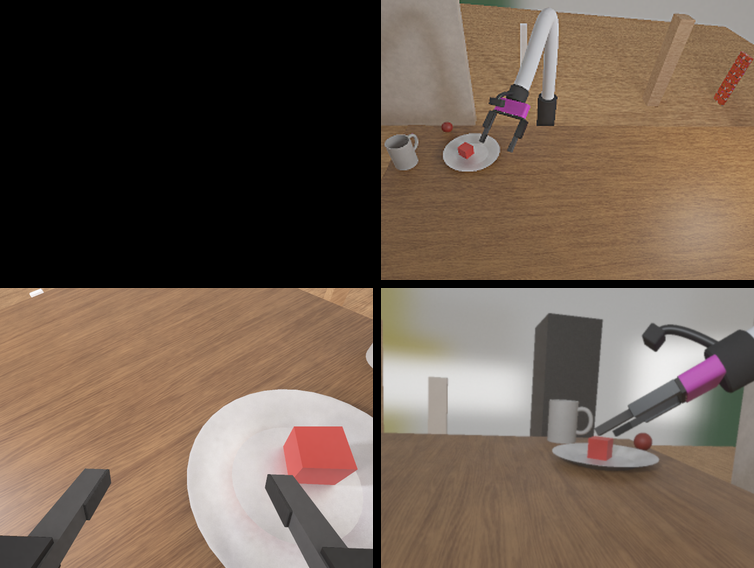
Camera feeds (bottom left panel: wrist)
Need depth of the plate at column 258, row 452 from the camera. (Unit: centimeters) 20.2 cm
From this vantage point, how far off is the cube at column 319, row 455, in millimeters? 156 mm
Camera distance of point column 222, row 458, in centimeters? 19.9 cm
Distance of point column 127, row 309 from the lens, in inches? 15.5 in
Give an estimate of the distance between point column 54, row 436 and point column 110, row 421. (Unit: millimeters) 70 mm
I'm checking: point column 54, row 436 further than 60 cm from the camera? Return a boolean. False
